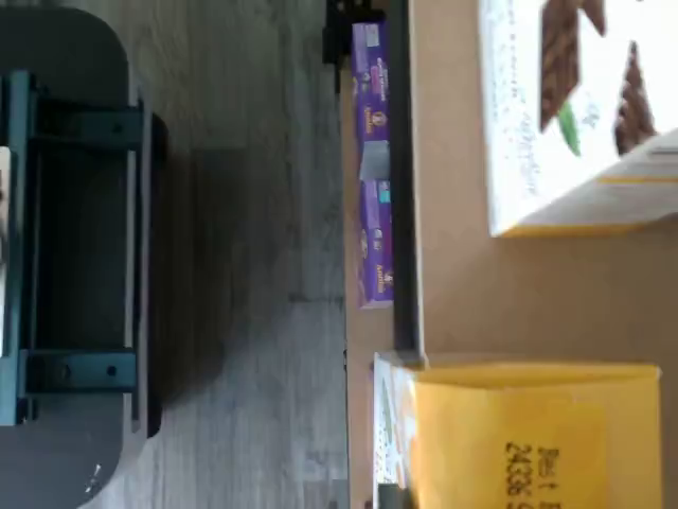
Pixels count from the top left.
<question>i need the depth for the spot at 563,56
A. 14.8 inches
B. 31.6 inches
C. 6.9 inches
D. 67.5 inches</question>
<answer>C. 6.9 inches</answer>
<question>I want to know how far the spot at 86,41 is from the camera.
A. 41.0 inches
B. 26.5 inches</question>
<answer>B. 26.5 inches</answer>
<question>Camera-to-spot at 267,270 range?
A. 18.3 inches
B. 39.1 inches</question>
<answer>B. 39.1 inches</answer>
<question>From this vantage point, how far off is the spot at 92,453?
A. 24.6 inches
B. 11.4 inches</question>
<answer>A. 24.6 inches</answer>
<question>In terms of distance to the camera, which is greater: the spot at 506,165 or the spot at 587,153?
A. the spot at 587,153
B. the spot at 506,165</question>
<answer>B. the spot at 506,165</answer>
